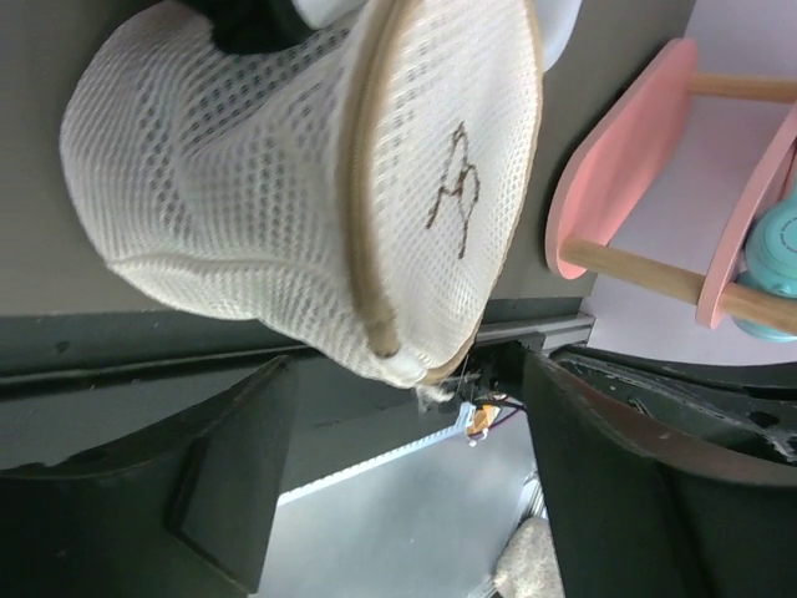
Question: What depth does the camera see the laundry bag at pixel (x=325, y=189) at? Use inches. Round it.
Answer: around 5 in

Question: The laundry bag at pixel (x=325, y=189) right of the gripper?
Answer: nope

